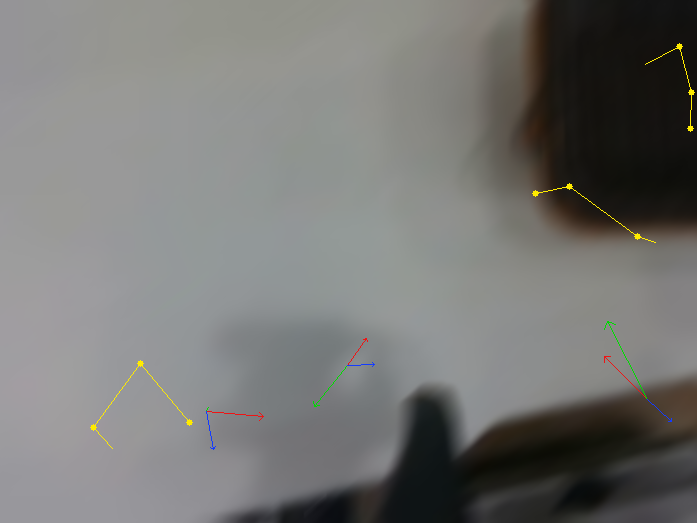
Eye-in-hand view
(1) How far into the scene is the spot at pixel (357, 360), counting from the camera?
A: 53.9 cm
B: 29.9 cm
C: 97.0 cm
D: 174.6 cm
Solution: A
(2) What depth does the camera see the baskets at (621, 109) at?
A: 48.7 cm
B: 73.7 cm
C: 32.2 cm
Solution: A
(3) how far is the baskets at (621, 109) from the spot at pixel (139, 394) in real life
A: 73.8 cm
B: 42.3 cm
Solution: B
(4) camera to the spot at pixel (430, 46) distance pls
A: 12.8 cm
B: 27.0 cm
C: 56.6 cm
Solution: C
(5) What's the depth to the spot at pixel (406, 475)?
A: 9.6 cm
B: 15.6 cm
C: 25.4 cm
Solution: A
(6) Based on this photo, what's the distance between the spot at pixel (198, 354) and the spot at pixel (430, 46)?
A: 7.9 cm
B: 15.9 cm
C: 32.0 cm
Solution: C
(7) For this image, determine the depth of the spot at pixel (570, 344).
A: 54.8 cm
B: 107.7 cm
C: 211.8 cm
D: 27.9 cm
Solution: A
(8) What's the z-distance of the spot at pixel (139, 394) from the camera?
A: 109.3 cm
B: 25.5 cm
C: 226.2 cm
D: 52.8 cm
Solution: D
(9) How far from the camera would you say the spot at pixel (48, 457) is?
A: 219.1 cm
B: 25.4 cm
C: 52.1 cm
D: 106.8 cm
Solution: C
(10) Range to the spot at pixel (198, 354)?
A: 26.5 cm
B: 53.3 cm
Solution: B
